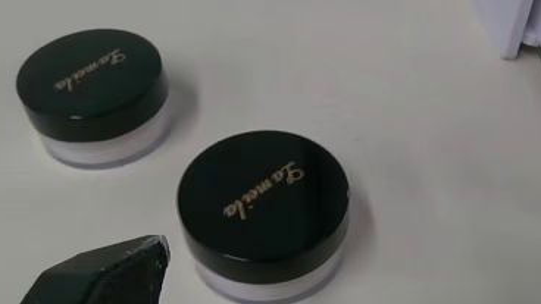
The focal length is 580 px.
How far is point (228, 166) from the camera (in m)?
0.193
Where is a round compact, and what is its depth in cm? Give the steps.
Position in the image: (263, 197)
Opposite edges: (263, 131), (263, 303)
Size in the image = 303 - 131 = 172 px
Actual size ≈ 6.0 cm
Depth = focal length · actual size / size in the image = 580 · 6.0 / 172 = 20.2 cm
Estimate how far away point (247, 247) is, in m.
0.175
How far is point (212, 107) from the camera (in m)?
0.247
